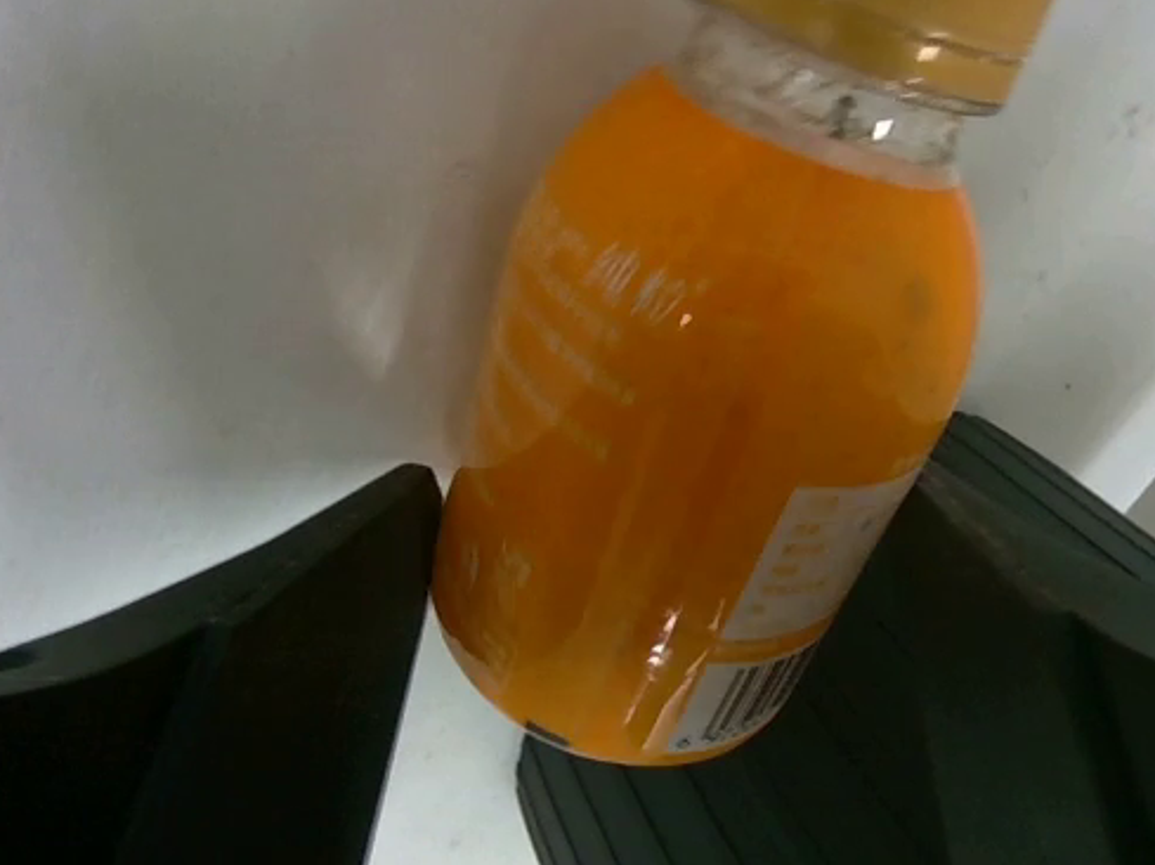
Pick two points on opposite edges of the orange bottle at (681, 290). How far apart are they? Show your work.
Physical size ≈ 5.6 cm
Endpoints: (516, 229), (957, 392)
Apparent size = sqrt((957 - 516)^2 + (392 - 229)^2) = 470 px
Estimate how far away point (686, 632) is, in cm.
11.3
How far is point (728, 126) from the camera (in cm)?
9.6
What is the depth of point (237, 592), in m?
0.092
